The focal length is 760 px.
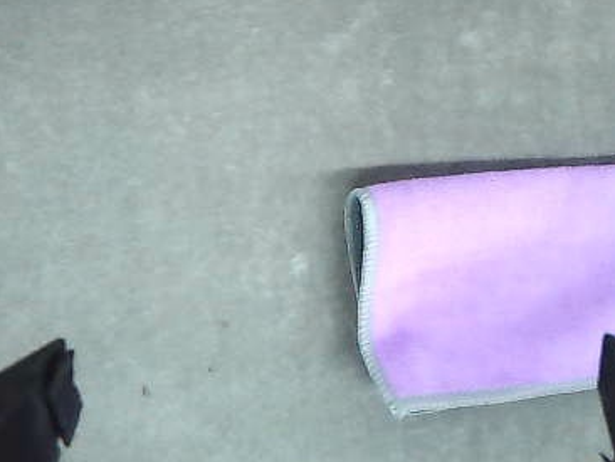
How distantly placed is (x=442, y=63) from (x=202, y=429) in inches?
8.26

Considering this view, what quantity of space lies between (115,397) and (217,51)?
15.8 centimetres

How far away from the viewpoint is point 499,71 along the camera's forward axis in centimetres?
39.0

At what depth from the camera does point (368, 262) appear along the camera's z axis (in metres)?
0.343

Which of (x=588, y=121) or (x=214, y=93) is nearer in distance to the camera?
(x=214, y=93)

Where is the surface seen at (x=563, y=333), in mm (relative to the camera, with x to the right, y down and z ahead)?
(130, 52, 389)

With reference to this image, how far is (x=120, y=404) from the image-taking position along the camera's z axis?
1.099 ft

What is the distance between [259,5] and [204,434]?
0.643ft

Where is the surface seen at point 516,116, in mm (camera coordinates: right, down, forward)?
(110, -60, 393)

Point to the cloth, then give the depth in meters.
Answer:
(558, 281), 0.387 meters

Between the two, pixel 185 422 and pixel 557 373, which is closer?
pixel 185 422

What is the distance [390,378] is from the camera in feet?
1.141

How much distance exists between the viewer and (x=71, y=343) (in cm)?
32.9

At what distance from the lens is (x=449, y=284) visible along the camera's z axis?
0.364m

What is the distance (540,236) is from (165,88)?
19.5 centimetres

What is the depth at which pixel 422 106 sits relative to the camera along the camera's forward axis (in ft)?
1.237

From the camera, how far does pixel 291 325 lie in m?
0.358

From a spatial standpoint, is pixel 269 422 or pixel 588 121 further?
pixel 588 121
